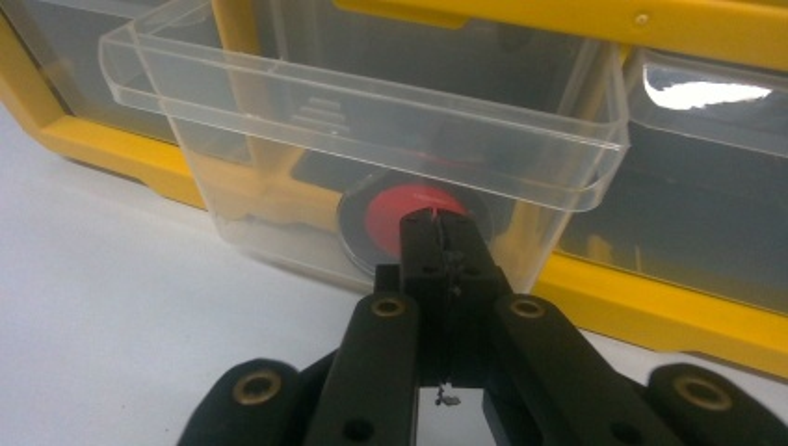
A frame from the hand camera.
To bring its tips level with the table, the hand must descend six centimetres.
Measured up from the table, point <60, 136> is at two centimetres.
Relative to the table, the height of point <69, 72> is five centimetres.
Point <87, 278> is zero centimetres above the table.
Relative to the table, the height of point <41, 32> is seven centimetres.
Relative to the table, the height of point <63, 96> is four centimetres.
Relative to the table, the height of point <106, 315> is zero centimetres.
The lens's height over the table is fifteen centimetres.
